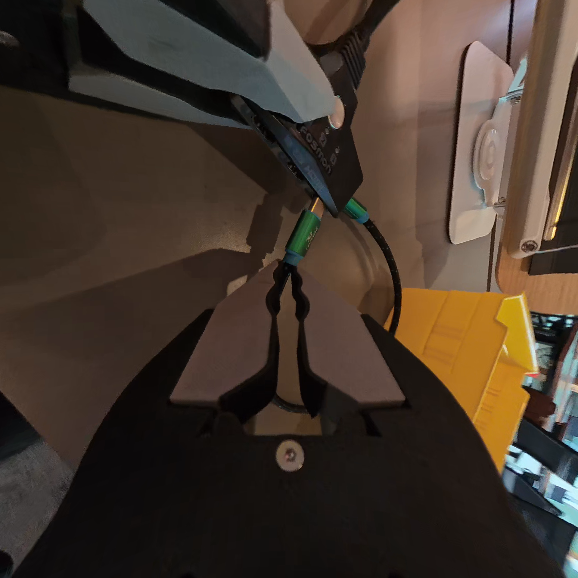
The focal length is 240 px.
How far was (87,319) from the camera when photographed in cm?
11.7

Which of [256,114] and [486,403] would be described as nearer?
[256,114]

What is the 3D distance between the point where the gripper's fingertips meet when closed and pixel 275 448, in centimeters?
11.2

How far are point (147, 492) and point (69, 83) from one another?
0.434 ft

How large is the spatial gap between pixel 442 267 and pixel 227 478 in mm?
373

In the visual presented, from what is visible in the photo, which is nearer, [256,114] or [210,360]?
[210,360]

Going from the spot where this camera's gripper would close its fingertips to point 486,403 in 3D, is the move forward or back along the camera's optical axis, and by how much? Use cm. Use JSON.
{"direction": "forward", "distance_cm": 16.7}

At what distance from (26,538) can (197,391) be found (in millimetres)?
1250

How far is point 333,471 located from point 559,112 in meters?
0.305

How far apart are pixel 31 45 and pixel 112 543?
0.119 metres

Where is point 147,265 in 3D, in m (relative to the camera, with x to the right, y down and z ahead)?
(-0.075, -0.012, 0.128)

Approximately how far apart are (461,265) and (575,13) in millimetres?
264

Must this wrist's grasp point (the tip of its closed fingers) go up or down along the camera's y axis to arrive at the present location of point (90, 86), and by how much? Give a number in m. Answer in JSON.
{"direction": "up", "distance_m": 0.060}

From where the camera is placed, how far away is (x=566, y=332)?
2170mm

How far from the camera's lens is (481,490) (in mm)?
48

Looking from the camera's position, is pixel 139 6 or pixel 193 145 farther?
pixel 193 145

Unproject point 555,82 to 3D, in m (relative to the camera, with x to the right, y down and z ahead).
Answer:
(0.205, -0.159, 0.186)

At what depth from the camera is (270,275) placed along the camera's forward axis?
11.9 centimetres

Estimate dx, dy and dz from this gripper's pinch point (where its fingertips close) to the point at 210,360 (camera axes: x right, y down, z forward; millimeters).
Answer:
(-24, 36, -78)

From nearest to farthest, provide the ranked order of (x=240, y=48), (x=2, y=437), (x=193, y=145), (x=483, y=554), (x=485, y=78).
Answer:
1. (x=483, y=554)
2. (x=240, y=48)
3. (x=193, y=145)
4. (x=2, y=437)
5. (x=485, y=78)

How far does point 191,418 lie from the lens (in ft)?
0.197

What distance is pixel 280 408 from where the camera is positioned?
0.204m

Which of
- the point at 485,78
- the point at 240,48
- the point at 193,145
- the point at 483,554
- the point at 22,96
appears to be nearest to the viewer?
the point at 483,554

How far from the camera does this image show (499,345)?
184 mm

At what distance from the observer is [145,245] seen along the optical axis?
12.6 centimetres

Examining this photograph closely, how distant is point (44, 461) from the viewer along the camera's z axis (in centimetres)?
73.0

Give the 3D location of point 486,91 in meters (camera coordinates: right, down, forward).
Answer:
(0.251, -0.250, 0.307)
